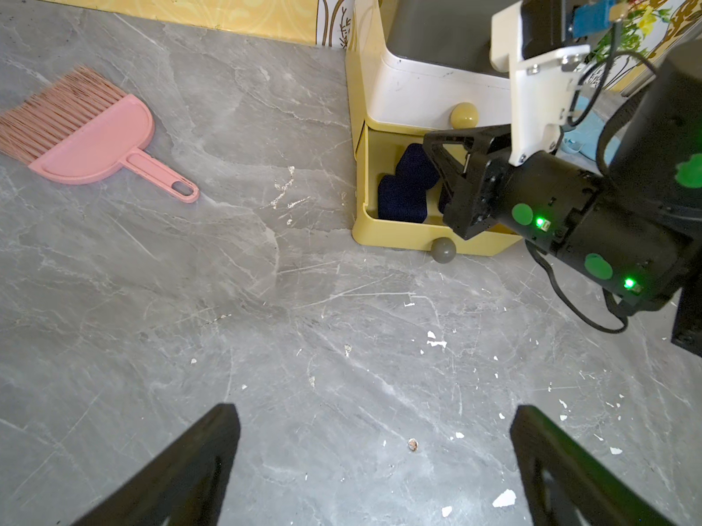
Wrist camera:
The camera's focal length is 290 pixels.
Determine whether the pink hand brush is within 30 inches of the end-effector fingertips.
Yes.

